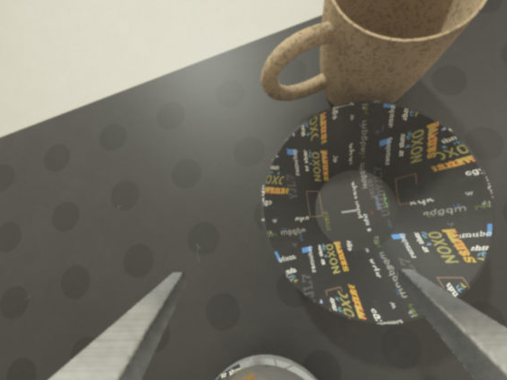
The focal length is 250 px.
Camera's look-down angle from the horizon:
76 degrees
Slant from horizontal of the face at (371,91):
86 degrees
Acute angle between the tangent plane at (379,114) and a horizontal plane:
50 degrees
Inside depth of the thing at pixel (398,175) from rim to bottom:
0.034 m
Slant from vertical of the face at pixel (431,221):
44 degrees
